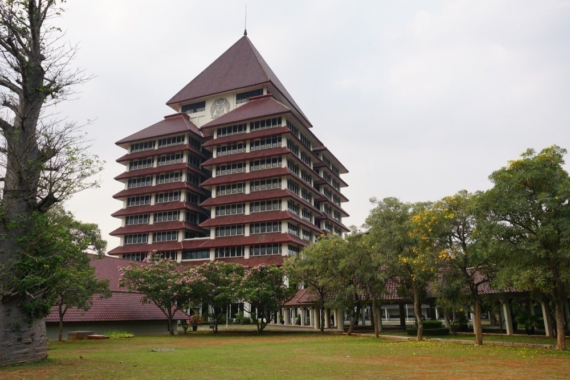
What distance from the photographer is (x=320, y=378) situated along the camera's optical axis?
43.2 ft

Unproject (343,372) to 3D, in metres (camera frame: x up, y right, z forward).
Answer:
(-5.70, 1.84, 14.55)

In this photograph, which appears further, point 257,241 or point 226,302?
point 257,241

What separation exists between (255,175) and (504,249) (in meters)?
45.6

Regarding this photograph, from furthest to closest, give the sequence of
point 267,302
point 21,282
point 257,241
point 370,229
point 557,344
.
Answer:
point 257,241
point 267,302
point 370,229
point 557,344
point 21,282

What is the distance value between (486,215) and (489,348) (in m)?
6.71

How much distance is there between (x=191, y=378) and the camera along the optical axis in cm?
1326

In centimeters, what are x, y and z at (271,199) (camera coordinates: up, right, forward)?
(-125, -184, 6391)

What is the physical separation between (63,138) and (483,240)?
63.7 feet

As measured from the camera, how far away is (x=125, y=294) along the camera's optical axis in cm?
4303

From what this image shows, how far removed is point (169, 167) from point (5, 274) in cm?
5776

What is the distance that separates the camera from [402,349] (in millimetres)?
23469

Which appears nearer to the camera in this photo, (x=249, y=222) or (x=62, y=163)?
(x=62, y=163)

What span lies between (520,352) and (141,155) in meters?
64.4

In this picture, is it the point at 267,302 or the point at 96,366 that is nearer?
the point at 96,366

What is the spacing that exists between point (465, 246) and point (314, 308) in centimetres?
2758

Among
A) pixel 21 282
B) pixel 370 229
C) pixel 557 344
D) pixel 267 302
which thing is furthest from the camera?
pixel 267 302

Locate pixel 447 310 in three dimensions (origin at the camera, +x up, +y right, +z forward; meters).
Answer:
(-8.59, 11.58, 33.25)

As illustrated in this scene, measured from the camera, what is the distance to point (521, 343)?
2533 cm

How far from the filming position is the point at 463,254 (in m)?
25.7

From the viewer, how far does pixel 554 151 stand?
75.8 feet

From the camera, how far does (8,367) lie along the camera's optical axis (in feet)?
50.3

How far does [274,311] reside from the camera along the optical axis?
4256 centimetres
